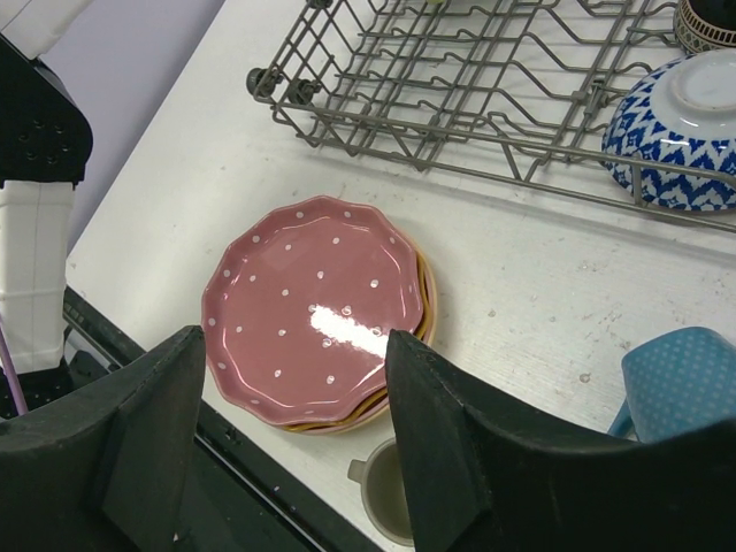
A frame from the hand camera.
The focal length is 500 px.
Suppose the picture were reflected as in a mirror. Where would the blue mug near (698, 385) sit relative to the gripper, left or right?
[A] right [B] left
B
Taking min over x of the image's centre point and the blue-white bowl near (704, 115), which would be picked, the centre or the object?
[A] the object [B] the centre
B
